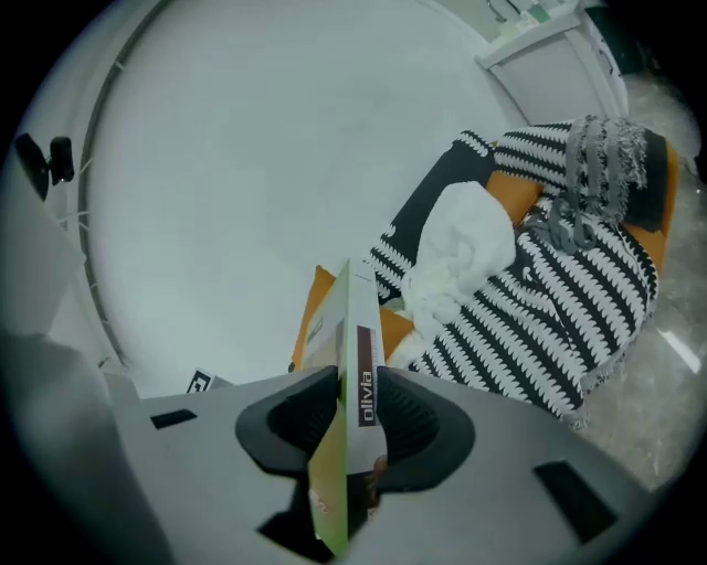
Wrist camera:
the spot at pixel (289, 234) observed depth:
0.614 m
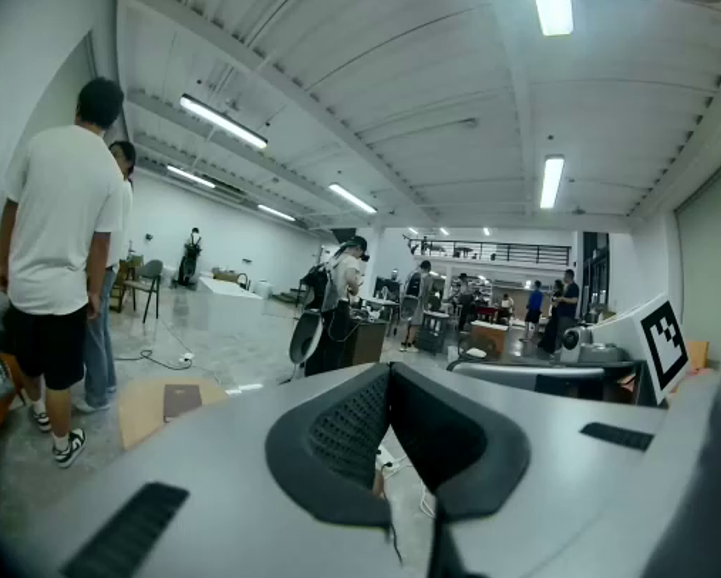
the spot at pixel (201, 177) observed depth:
4.115 m
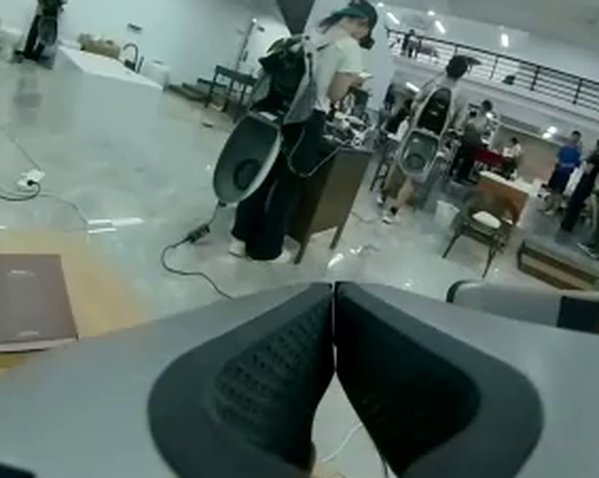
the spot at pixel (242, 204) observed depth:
1.774 m
